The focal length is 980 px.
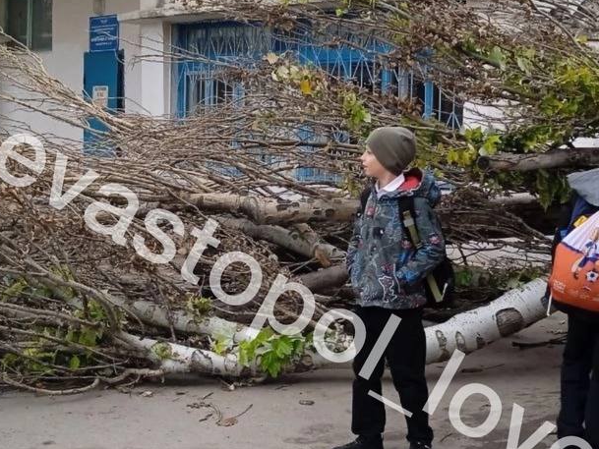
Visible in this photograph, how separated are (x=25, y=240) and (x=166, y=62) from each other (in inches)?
159

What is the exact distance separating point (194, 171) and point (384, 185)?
227 cm

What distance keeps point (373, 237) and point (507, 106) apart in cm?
182

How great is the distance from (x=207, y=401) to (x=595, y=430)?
7.39 feet

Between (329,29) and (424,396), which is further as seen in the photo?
(329,29)

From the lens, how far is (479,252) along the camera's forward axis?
262 inches

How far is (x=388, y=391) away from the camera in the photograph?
548cm

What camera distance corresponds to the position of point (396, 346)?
4395mm

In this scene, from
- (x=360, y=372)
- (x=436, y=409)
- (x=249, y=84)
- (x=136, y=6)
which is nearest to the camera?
(x=360, y=372)

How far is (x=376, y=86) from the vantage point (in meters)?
6.08

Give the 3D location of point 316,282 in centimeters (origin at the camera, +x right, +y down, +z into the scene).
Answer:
(11, 36, 610)

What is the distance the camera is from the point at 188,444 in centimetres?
484

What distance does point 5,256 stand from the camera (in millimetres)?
5435

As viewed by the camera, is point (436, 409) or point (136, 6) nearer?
point (436, 409)

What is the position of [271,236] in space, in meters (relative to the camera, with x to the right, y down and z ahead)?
(-0.18, 0.08, 6.40)

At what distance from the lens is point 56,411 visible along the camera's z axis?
213 inches

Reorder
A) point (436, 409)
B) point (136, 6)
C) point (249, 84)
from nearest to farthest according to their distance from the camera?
point (436, 409), point (249, 84), point (136, 6)

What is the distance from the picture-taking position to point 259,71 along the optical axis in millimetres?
6160

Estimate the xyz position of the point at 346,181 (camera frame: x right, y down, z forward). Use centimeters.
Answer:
(29, -27, 600)

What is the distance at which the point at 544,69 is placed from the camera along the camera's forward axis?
5365 millimetres

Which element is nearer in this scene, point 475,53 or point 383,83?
point 475,53

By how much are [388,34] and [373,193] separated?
1.70 meters

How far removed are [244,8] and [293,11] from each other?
0.36 meters
